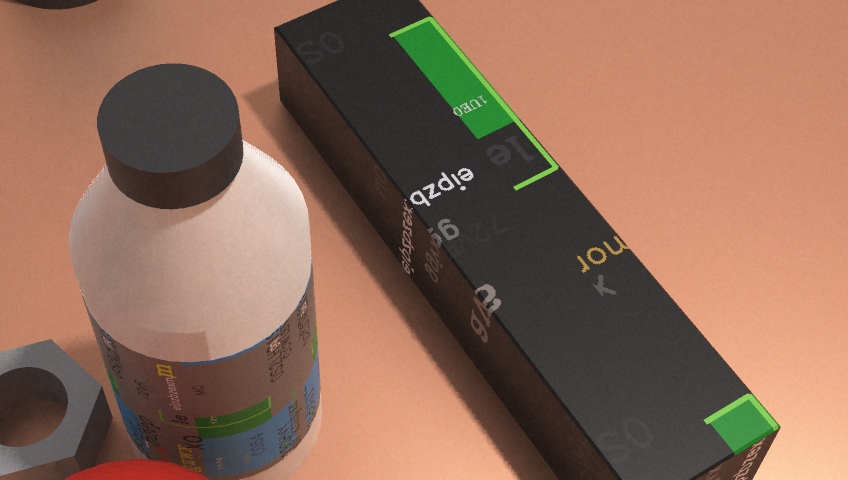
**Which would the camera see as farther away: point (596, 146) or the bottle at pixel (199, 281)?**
It's point (596, 146).

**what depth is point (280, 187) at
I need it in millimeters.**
Approximately 325 mm.

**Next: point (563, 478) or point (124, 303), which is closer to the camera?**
Point (124, 303).

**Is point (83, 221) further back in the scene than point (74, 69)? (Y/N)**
N

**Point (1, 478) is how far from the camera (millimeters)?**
About 377 mm.

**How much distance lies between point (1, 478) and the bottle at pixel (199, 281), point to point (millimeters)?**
Approximately 109 mm.

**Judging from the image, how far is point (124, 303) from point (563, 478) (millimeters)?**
I get 146 mm.

